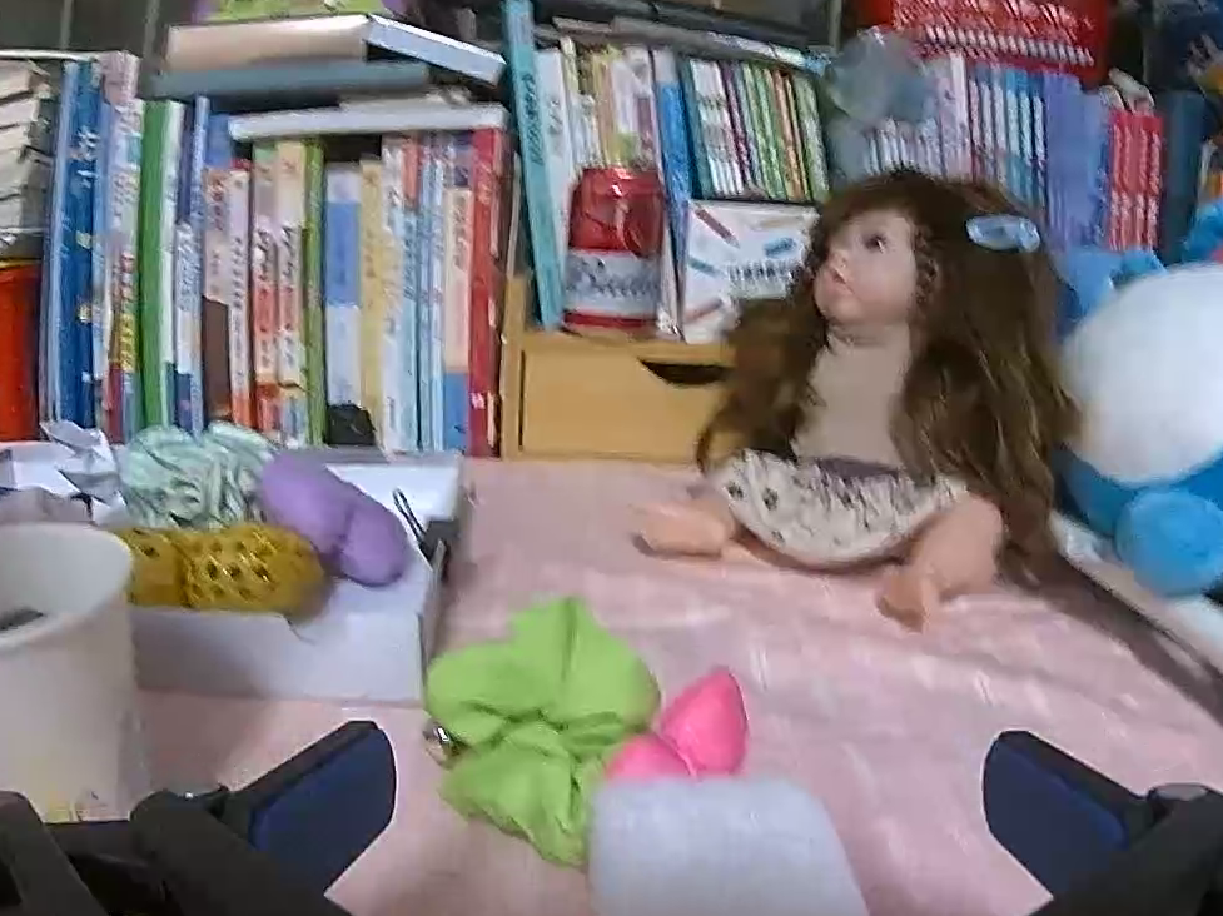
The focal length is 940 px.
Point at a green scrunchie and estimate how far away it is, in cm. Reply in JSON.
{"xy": [532, 711], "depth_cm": 25.3}
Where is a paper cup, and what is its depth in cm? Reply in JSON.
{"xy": [6, 660], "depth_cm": 15.4}
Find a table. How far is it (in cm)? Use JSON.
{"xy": [834, 660], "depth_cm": 37.9}
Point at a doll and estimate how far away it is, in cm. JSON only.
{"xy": [870, 409], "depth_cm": 48.6}
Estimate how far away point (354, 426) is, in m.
0.664
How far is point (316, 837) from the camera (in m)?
0.099
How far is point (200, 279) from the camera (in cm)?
60.0
